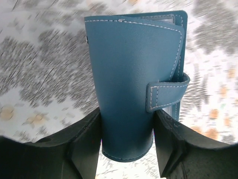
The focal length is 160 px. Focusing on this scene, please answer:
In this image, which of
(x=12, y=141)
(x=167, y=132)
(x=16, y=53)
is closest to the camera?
(x=12, y=141)

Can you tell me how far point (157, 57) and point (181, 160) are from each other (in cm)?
6.6

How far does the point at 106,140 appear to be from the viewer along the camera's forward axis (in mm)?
129

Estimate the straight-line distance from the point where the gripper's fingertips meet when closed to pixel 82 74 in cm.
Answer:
7.7

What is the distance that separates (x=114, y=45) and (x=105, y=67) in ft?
0.051

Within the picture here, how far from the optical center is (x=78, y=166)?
7.3 cm

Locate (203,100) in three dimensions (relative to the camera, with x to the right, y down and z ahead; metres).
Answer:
(0.139, 0.017, 0.249)

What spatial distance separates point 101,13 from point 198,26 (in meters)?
0.146

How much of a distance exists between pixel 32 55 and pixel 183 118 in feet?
0.715

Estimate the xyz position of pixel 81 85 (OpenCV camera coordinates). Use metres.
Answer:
(-0.044, -0.005, 0.192)

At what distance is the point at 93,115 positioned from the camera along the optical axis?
0.390 ft

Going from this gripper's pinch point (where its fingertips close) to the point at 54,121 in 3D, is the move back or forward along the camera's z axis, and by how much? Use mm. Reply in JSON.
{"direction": "forward", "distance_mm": 39}

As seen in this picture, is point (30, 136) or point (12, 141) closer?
point (12, 141)

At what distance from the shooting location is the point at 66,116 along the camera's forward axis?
0.191 metres

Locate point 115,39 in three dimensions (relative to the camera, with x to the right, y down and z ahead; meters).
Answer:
(-0.002, -0.032, 0.103)

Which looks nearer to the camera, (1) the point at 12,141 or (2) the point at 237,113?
(1) the point at 12,141

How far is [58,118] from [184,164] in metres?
0.161

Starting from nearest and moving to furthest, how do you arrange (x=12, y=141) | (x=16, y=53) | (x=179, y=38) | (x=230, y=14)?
(x=12, y=141) < (x=179, y=38) < (x=16, y=53) < (x=230, y=14)

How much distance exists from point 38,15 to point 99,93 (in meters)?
0.119

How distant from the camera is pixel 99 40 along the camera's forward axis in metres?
0.106

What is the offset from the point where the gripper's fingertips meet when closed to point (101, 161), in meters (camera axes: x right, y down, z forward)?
(-0.033, 0.074, 0.060)

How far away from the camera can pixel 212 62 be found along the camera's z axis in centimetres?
24.6

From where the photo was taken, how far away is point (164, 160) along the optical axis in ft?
0.301

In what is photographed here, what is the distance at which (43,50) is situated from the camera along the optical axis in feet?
0.582

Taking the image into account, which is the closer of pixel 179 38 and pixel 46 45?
pixel 179 38

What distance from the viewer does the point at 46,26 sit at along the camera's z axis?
0.577 feet

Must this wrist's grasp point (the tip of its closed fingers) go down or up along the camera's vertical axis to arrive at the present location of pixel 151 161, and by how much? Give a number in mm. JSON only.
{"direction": "down", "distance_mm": 86}
